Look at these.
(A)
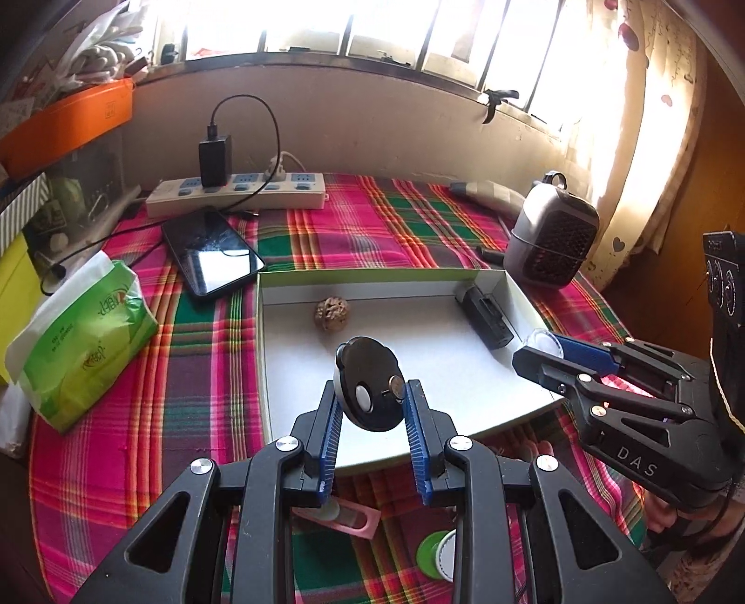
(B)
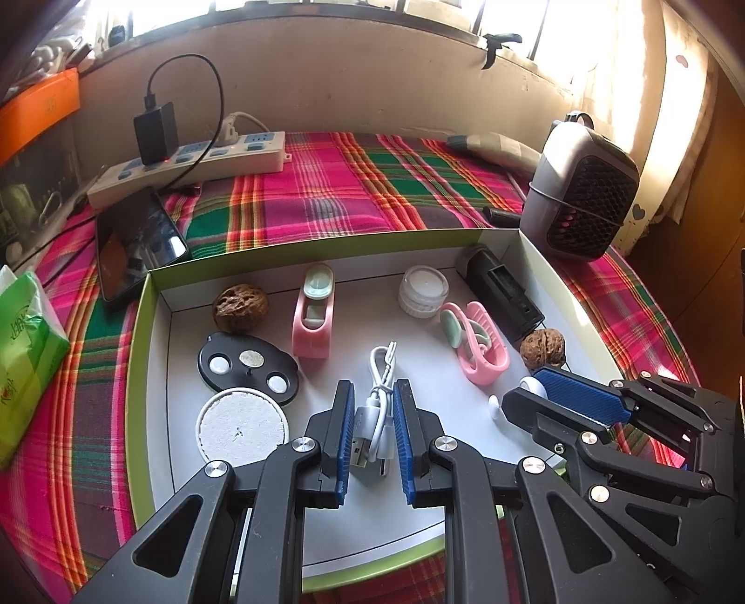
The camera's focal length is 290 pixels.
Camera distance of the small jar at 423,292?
I'd say 15.4 cm.

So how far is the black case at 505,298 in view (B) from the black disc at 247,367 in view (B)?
Just about 14.6 cm.

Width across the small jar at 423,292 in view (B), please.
Something like 2.6 cm.

